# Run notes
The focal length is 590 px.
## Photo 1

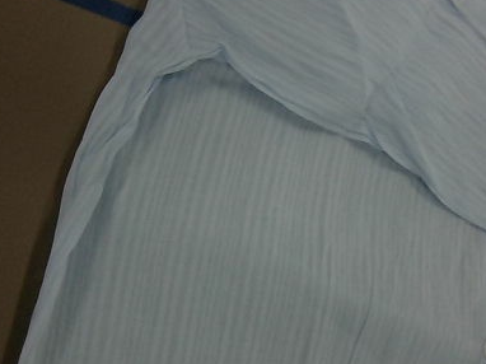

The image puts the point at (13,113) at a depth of 27.7 cm.
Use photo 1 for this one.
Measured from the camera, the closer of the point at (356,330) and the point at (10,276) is the point at (10,276).
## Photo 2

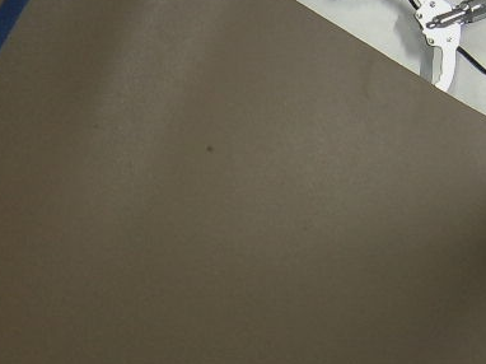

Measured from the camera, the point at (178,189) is 31.3 cm away.
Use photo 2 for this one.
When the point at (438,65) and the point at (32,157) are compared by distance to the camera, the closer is the point at (32,157).
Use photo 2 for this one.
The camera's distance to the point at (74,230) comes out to 28.9 cm.
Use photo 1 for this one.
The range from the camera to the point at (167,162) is 29.8 cm.
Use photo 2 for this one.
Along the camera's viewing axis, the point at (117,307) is 28.9 cm out.
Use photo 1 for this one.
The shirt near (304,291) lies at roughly 31.5 cm from the camera.
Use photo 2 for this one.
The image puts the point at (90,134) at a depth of 30.2 cm.
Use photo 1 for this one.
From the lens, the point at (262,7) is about 32.7 cm away.
